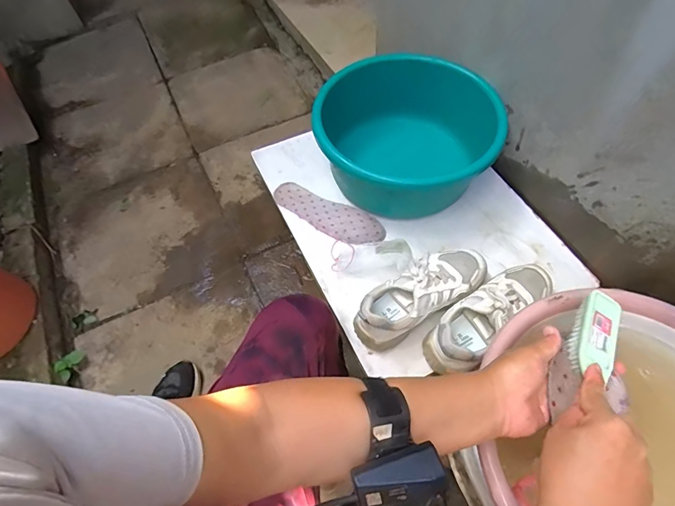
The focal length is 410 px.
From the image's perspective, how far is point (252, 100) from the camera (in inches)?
62.17

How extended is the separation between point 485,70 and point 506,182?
23.0cm

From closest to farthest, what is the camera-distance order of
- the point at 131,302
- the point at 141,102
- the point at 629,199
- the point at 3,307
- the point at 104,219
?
the point at 629,199 → the point at 3,307 → the point at 131,302 → the point at 104,219 → the point at 141,102

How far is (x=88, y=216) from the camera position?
130.5cm

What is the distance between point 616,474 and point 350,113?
76.1 cm

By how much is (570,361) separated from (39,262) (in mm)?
1314

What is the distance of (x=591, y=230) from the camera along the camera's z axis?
701 mm

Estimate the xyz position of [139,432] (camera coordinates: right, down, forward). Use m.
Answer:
(-0.116, 0.106, 0.239)

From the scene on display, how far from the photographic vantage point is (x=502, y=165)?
85.9 cm

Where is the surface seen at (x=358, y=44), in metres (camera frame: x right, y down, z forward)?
(0.082, -0.814, 1.581)

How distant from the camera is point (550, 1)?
613mm

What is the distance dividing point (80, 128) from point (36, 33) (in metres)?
0.615

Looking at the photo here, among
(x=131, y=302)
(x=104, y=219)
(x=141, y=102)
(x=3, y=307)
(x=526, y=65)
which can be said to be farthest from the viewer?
(x=141, y=102)

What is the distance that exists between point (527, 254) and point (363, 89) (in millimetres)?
462

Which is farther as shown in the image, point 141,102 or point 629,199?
point 141,102

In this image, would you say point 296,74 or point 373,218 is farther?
point 296,74

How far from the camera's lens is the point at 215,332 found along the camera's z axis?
3.546 feet

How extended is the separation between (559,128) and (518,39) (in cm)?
17.5

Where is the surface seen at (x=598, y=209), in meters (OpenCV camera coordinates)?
(0.430, -0.071, 0.670)

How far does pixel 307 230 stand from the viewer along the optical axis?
0.799m

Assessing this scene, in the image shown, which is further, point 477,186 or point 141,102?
point 141,102

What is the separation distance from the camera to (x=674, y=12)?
0.468m

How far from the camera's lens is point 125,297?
115.6cm
